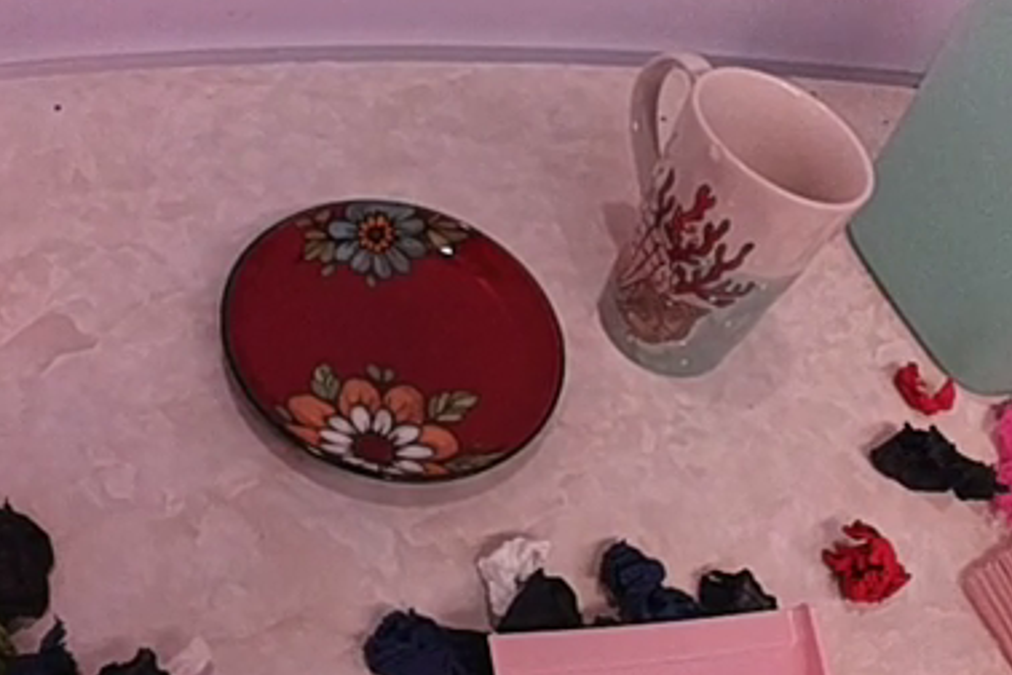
(1) Would the beige cup need to be nudged right or left to be horizontally centred in the image?
Solution: left
(2) For grasp planning: is the width of the floral red plate @ 392,338 more than 10 cm? Answer yes or no.
Solution: yes
(3) From the camera's view, to reach the floral red plate @ 392,338, which way must the beige cup travel horizontally?
Solution: left
